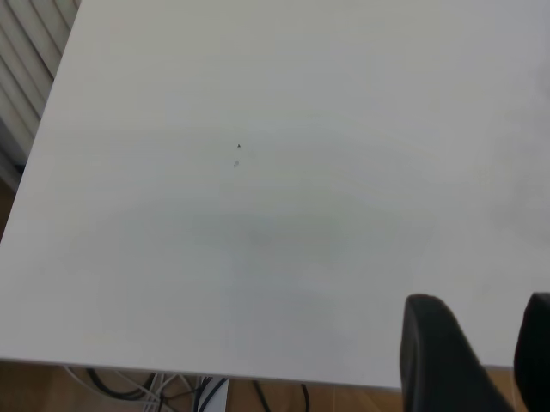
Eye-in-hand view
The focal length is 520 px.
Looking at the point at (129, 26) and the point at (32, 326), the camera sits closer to the point at (32, 326).
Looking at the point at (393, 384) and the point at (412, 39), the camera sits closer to the point at (393, 384).
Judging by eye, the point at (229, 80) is 58.5 centimetres from the camera.
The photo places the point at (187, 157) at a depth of 53.8 centimetres.
